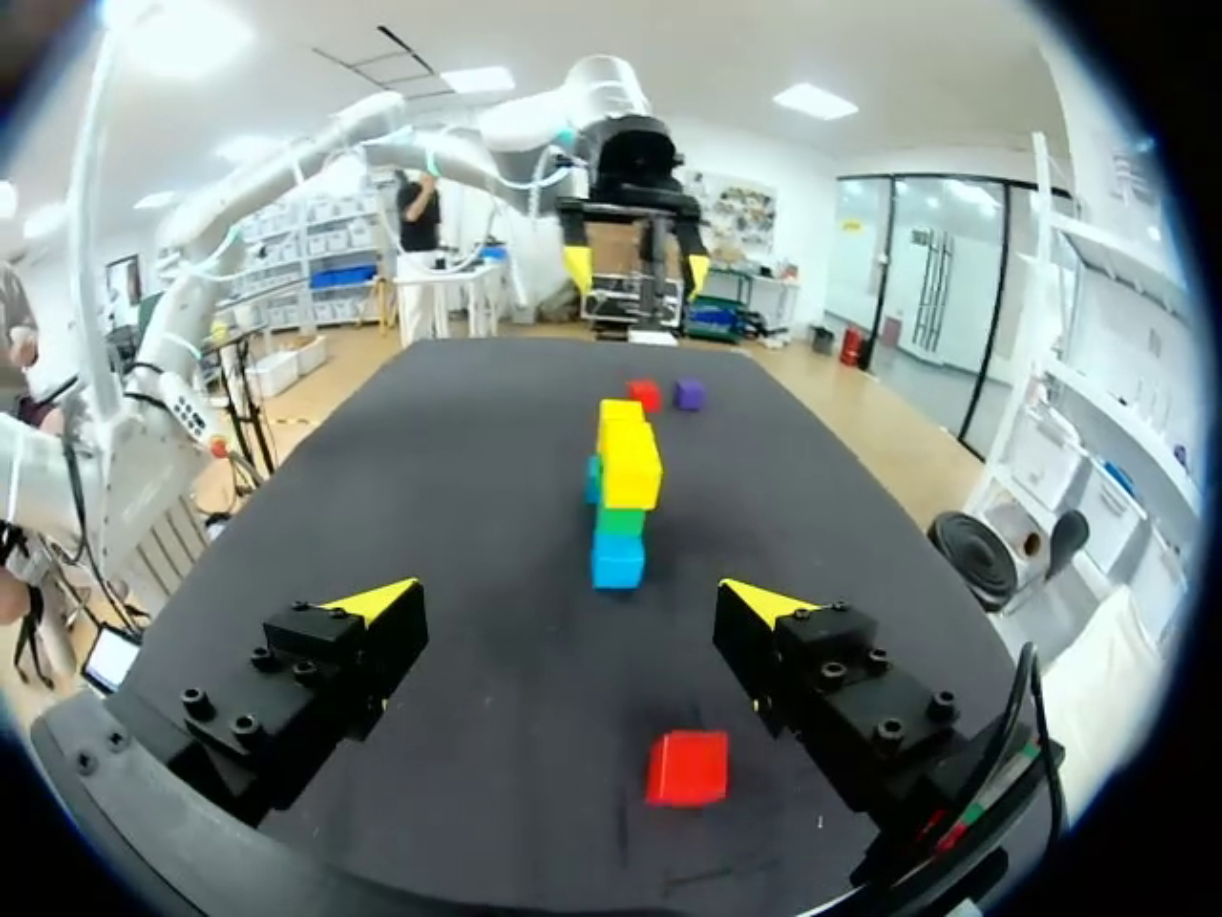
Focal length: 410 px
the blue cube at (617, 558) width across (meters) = 0.032
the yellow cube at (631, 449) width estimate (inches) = 1.3
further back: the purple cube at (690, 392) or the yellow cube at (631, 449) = purple cube
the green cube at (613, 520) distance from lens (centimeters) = 25.4
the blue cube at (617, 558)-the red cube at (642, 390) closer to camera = blue cube
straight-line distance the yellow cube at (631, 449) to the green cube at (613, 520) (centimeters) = 4.8
